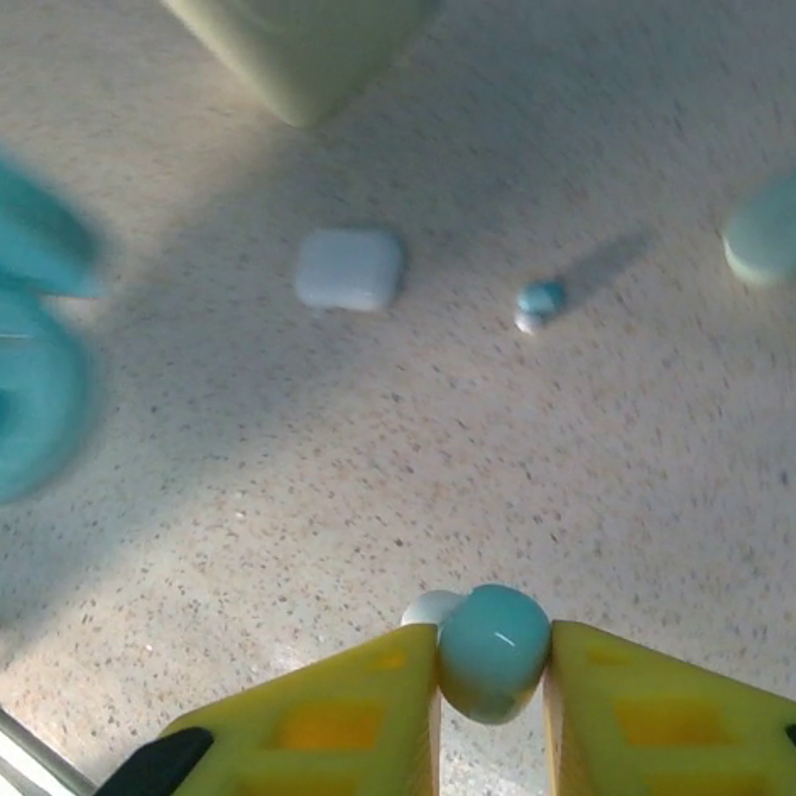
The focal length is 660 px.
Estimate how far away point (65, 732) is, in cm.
36.3
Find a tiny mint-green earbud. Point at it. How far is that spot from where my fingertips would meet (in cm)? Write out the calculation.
Where the fingertips would meet: pixel (493, 658), depth ≈ 9.3 cm
Tiny mint-green earbud: pixel (494, 646), depth ≈ 8.1 cm
Forward = object depth - fingertip depth = 8.1 - 9.3 = -1.2 cm
Right of the fingertips ≈ 0.0 cm
Down from the fingertips ≈ -0.6 cm
Straight-line distance = √(forward² + right² + down²) = √((-1.2)² + 0.0² + (-0.6)²) = 1.3 cm
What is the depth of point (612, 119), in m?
0.34
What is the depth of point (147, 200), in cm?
42.6
